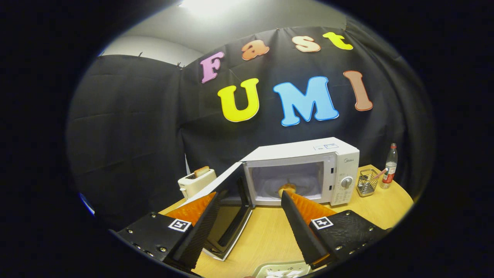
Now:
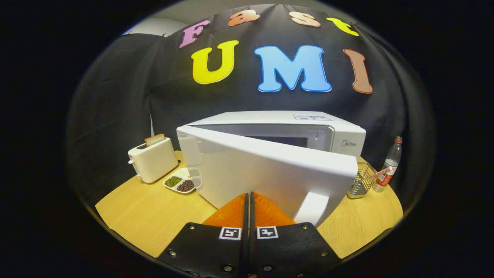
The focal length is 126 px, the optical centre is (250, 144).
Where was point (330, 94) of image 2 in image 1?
[338, 120]
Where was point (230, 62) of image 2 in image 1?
[255, 101]
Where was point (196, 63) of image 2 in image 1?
[224, 101]
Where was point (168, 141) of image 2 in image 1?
[212, 172]
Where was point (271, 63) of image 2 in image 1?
[289, 100]
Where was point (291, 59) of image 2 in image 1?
[304, 94]
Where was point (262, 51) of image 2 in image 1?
[279, 88]
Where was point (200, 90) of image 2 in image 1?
[230, 127]
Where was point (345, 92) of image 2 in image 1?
[349, 114]
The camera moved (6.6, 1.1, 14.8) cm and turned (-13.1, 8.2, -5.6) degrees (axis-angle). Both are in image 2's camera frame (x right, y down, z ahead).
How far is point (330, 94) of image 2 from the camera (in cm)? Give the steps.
Same point in image 1: (338, 120)
Lens distortion: too large to triangulate
Estimated depth ≈ 44.6 cm
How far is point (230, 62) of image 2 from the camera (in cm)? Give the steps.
Same point in image 1: (255, 101)
Lens distortion: too large to triangulate
Estimated depth ≈ 51.6 cm
